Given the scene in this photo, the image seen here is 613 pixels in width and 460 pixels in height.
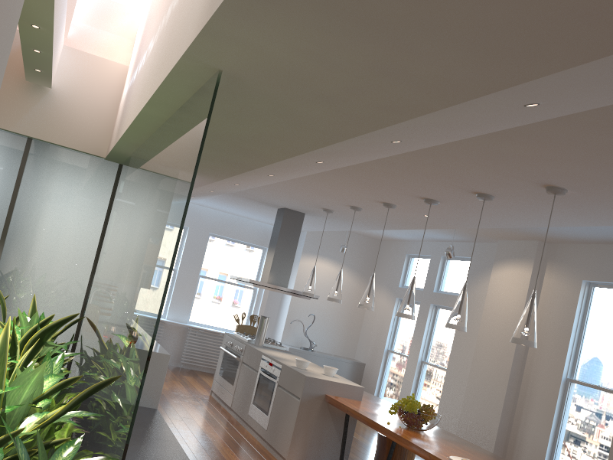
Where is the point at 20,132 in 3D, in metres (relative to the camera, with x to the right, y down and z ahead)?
(-2.35, -0.80, 5.53)

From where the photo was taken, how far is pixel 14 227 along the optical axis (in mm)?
5588

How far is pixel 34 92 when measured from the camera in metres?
5.57

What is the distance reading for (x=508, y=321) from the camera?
7583 mm

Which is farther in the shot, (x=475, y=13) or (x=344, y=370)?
(x=344, y=370)

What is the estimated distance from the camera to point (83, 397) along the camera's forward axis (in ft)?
8.49

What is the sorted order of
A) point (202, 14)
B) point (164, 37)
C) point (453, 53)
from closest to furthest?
1. point (453, 53)
2. point (202, 14)
3. point (164, 37)

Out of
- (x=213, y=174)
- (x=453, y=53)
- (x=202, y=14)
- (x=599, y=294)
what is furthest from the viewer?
(x=599, y=294)

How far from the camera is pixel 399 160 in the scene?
176 inches

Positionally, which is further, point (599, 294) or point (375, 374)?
point (375, 374)

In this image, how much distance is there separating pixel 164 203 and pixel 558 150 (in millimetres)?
1978

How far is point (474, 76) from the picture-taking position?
2057 mm

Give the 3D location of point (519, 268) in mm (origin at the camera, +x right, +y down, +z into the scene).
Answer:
(2376, 430, 7659)

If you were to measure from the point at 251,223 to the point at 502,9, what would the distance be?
30.9 feet

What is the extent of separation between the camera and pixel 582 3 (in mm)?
1507

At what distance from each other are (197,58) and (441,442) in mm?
3651

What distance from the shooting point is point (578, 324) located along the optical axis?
6.88 meters

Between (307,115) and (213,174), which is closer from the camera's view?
(307,115)

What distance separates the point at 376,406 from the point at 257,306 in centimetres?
503

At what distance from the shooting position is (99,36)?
19.4 ft

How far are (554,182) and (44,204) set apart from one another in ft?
13.1

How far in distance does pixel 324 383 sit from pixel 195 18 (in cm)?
431

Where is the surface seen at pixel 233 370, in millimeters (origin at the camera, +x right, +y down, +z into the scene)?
(-878, 1673, 8039)
